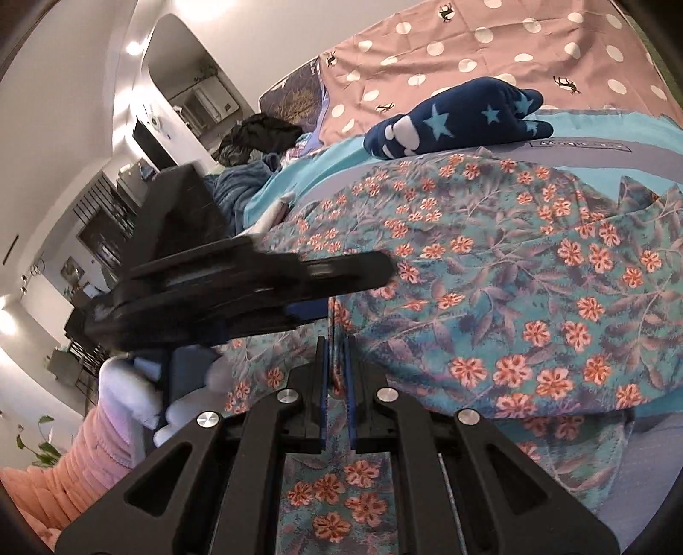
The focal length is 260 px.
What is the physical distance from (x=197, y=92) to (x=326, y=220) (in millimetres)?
4199

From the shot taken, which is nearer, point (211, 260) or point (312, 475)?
point (211, 260)

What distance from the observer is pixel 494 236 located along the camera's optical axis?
0.19m

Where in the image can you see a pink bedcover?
(427,56)

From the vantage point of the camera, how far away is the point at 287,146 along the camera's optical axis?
108.9 centimetres

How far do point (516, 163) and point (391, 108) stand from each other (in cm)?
66.6

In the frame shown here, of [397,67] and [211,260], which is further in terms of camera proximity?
[397,67]

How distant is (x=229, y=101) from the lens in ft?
10.18

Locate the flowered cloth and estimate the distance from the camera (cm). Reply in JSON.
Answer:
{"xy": [491, 273], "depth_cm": 16.7}

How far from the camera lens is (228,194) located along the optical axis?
2.934 ft

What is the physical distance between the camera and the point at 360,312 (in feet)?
0.68

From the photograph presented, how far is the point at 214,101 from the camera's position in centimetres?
301.5

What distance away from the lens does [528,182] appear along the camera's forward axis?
0.19m

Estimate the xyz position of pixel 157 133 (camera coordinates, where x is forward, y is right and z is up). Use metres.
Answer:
(2.479, -2.400, 1.927)

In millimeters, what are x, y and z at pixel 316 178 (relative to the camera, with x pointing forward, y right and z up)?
(697, -59, 278)

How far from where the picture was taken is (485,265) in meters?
0.17

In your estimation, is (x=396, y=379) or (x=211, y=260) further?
(x=396, y=379)

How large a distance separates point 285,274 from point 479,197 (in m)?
0.22

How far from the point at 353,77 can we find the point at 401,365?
1187 mm

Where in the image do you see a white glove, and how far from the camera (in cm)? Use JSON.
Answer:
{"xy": [128, 393], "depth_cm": 10.5}

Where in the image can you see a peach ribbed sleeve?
[64, 465]
